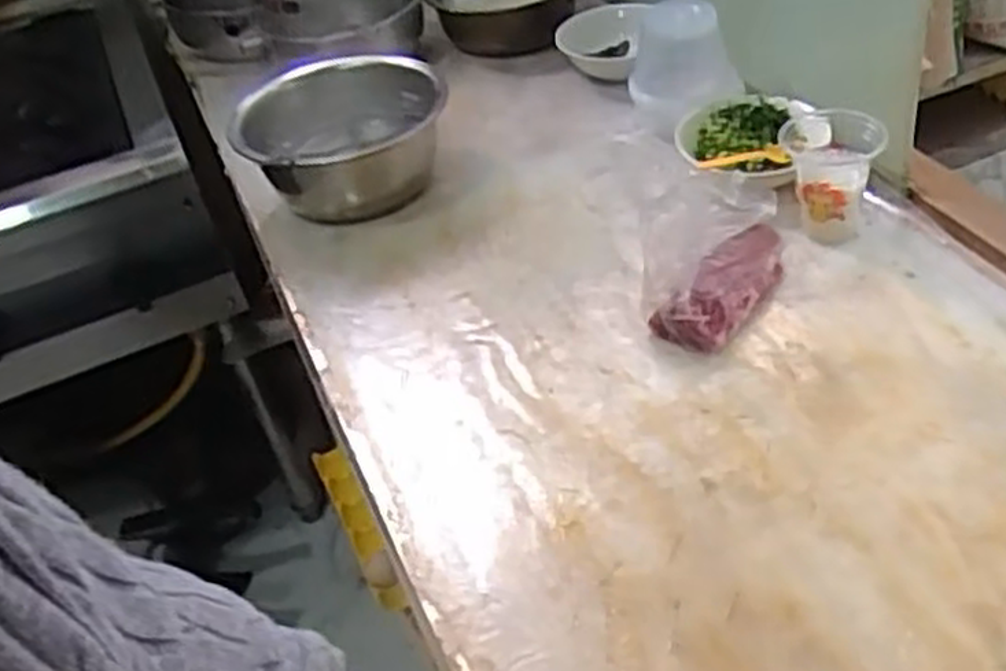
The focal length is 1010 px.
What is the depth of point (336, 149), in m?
0.99
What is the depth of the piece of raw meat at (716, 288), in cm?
83.3
